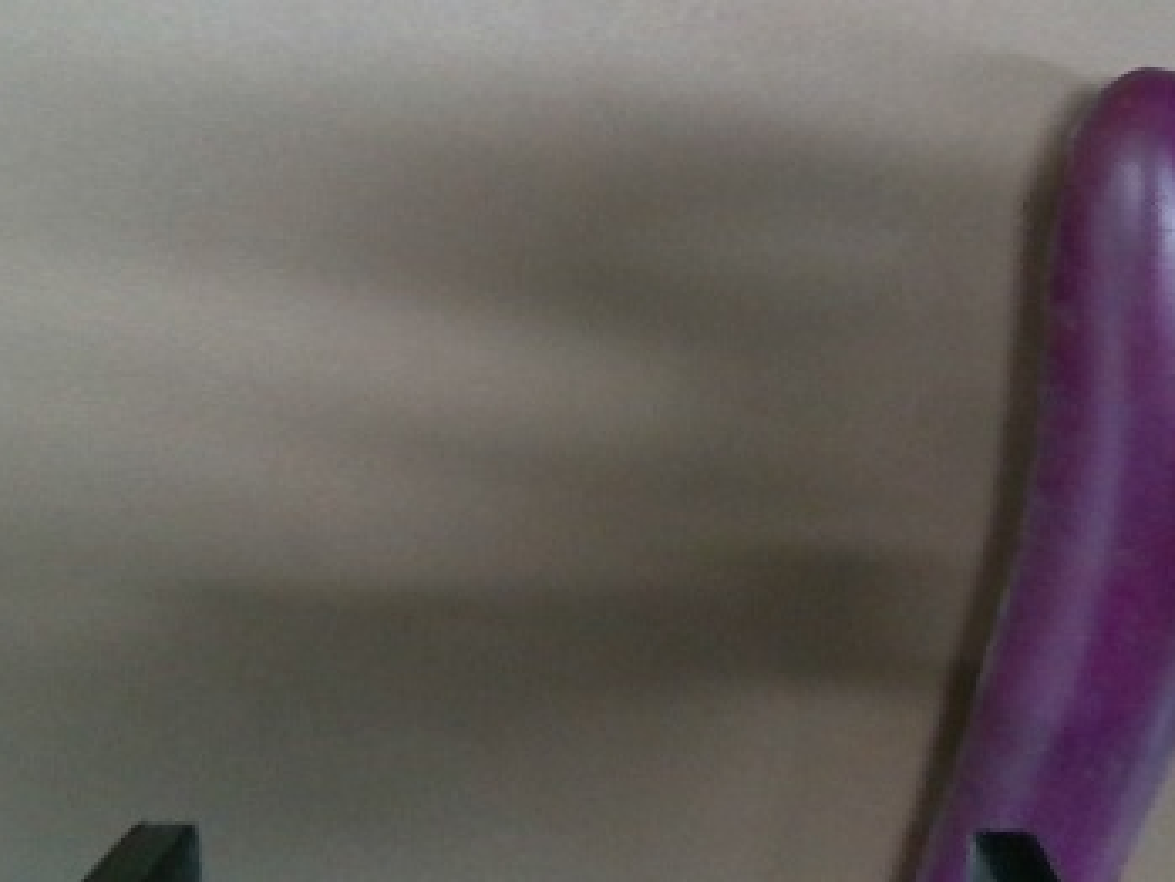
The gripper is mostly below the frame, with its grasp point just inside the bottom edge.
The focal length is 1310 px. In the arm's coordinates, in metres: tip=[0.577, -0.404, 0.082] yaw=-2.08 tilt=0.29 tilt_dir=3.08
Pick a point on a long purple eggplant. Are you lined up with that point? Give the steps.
Long purple eggplant: pixel (1166, 301)
Spot straight below the gripper: (554, 537)
Error right in the image ≈ 0.100 m
Error up in the image ≈ 0.050 m
Image right, in the arm's axes = (cos(yaw), sin(yaw)) = (cos(-2.08), sin(-2.08)) = (-0.487, -0.873)
Image up, in the arm's axes = (-sin(yaw), cos(yaw)) = (0.873, -0.487)
Move = error right × image right + error up × image up = 0.100 × (-0.487, -0.873) + 0.050 × (0.873, -0.487) = (-0.005, -0.112) m
New position = tip + move = (0.577, -0.404) + (-0.005, -0.112) = (0.572, -0.516) m
Distance to move = √((-0.005)² + (-0.112)²) = 0.112 m
Lined up (within 0.02 m)? 0.112 ≥ 0.02, so no
